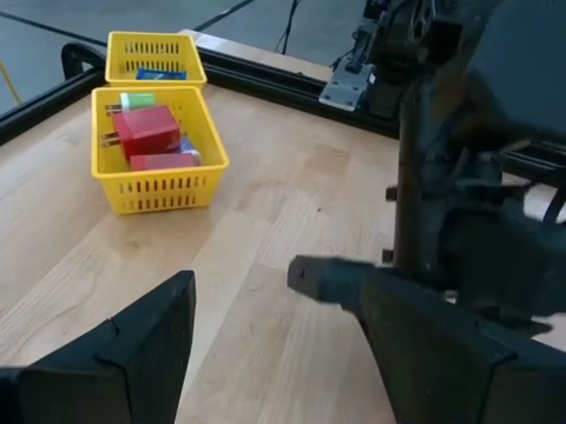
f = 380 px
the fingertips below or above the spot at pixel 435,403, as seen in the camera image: above
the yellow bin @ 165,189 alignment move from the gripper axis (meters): left 0.076; down 0.035
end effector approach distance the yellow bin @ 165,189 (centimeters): 21.9
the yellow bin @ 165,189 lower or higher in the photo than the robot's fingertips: higher
